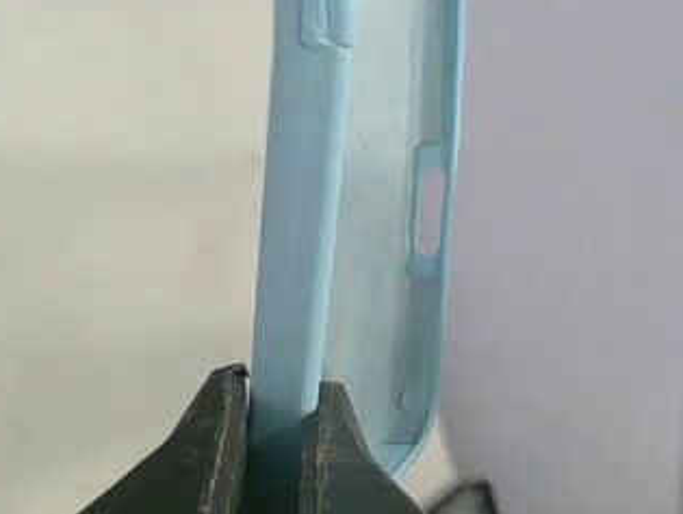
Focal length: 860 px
- the spot at [679, 126] compared to the spot at [389, 278], nearer: spot at [389, 278]
- more remote of the spot at [298, 452] and the spot at [89, 144]: spot at [89, 144]
- real distance the spot at [89, 144] to the spot at [102, 118] (centimeters): 2.4
- larger camera distance the spot at [102, 118] or the spot at [577, 59]: spot at [577, 59]
- the spot at [426, 152] camera range (centimeters): 19.6
